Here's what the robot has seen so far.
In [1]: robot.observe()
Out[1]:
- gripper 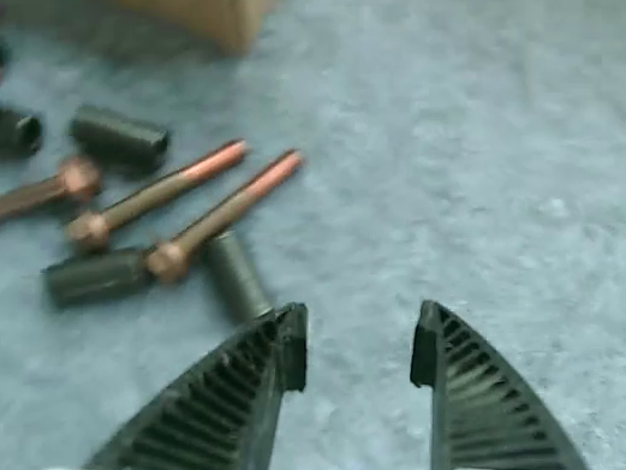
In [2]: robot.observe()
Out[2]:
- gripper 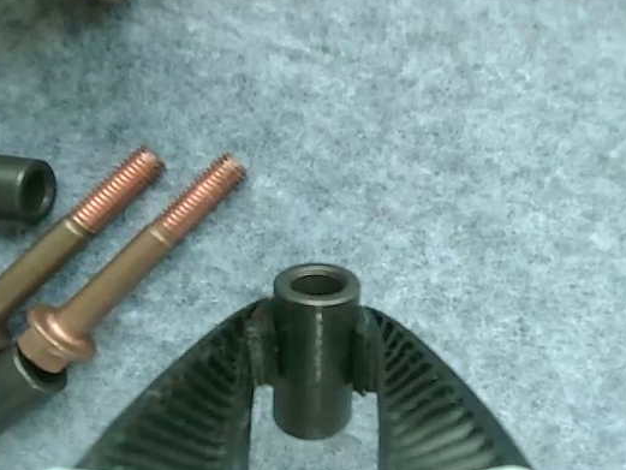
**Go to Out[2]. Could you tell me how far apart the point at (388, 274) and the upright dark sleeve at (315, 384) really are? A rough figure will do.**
2 inches

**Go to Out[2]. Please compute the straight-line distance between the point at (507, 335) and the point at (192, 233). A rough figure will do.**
4 inches

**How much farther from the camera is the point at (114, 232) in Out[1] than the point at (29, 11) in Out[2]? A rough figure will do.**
2 inches

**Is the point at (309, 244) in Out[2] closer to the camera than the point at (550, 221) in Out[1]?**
yes

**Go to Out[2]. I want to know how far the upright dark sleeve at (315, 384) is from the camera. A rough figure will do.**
5 inches

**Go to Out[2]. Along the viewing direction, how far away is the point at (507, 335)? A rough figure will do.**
6 inches

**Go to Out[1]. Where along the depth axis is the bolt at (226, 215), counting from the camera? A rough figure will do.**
9 inches

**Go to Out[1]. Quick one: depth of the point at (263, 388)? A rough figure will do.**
4 inches

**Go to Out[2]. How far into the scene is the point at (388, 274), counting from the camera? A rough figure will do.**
6 inches

